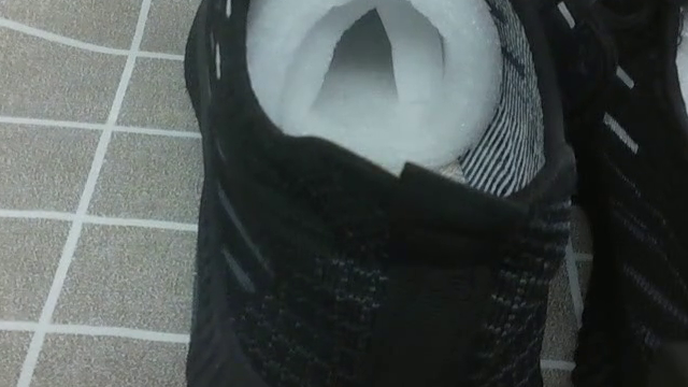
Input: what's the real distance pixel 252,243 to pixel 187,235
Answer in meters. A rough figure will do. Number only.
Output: 0.09
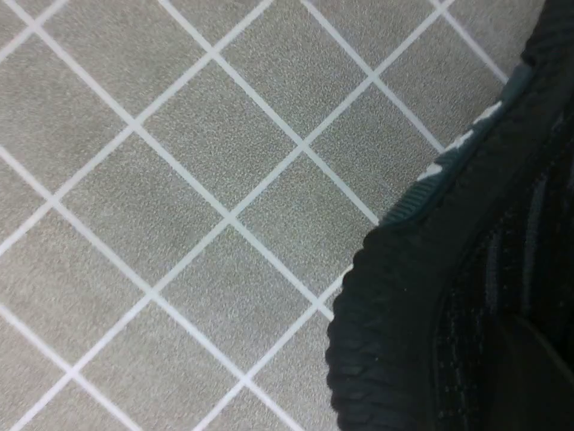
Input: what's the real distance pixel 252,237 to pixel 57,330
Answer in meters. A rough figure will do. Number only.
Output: 0.08
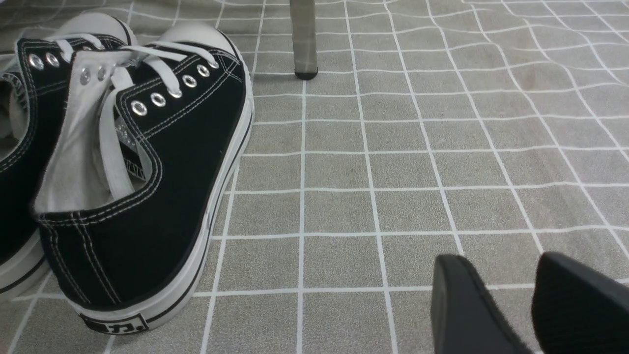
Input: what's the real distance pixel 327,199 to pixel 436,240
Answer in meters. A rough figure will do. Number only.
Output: 0.08
